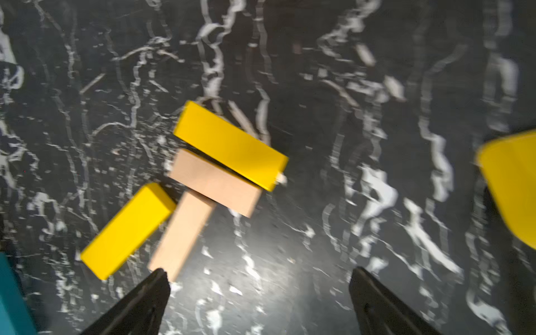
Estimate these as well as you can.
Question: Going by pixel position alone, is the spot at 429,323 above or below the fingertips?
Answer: below

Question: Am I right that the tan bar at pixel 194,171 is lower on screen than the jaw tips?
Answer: no

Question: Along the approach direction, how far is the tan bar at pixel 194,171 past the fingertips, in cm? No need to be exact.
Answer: 8 cm

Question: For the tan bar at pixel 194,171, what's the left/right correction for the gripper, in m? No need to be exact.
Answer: left 0.06 m

